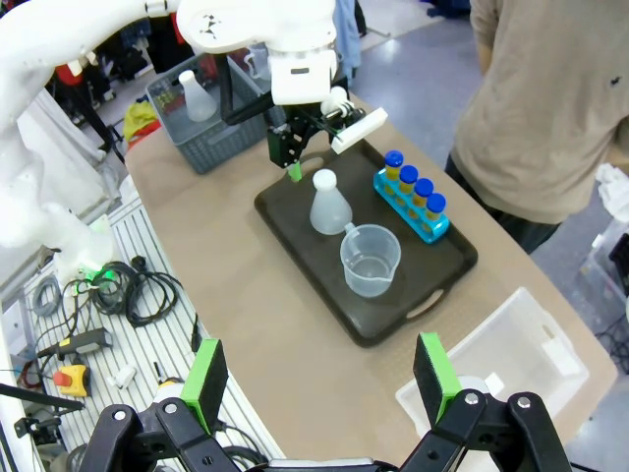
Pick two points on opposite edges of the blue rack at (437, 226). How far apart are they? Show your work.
Physical size ≈ 17.4 cm
Opposite edges: (378, 172), (442, 235)
Size in the image = √((442 - 378)² + (235 - 172)²) = 90 px
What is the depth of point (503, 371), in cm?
54.8
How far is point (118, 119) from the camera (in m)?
2.349
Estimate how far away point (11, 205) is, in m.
0.546
